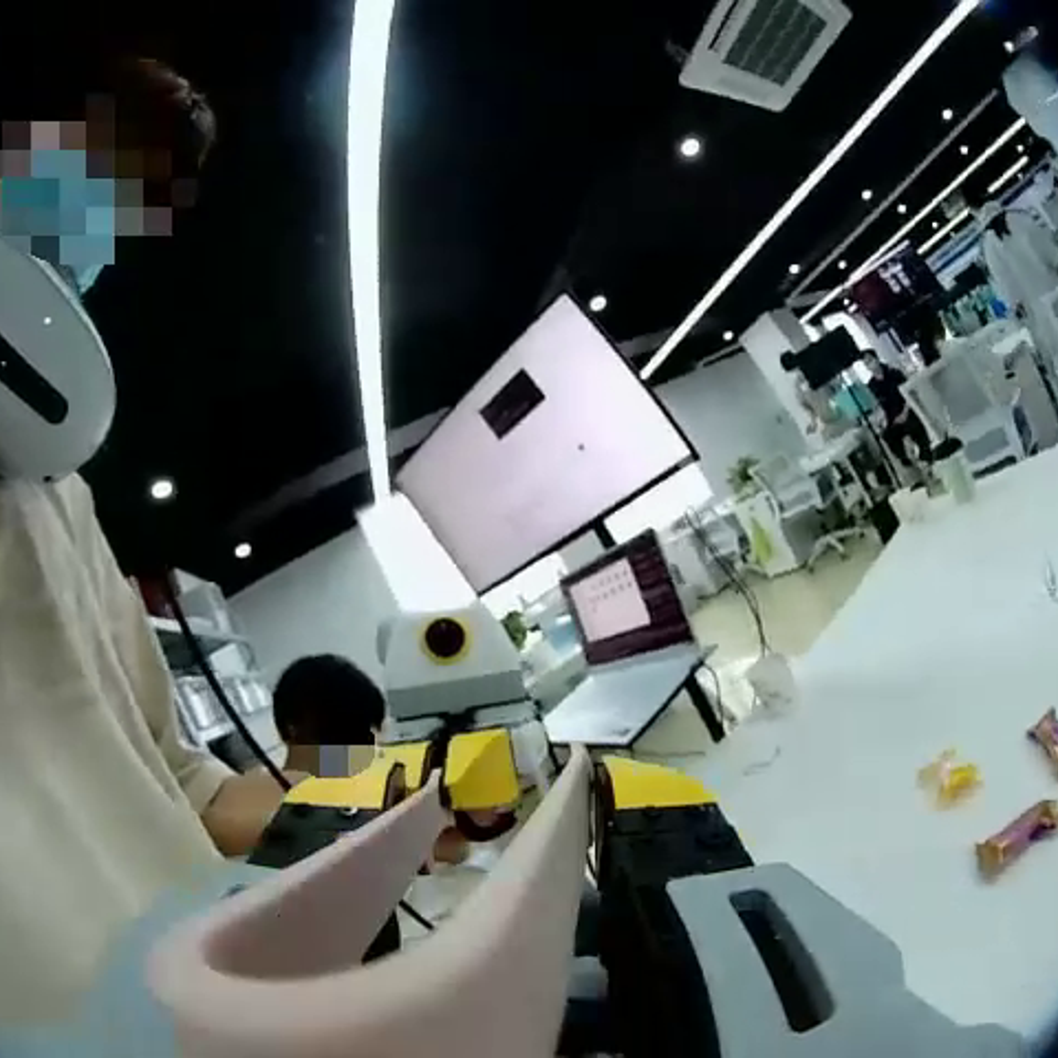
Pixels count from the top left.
**I'd like to know the width of the big wall screen @ 534,439.
Options: 51.8 centimeters | 34.2 centimeters | 78.6 centimeters | 22.6 centimeters**
34.2 centimeters

**From this vantage point, how far off is the big wall screen @ 534,439?
Options: 42.8 centimeters | 83.3 centimeters**
83.3 centimeters

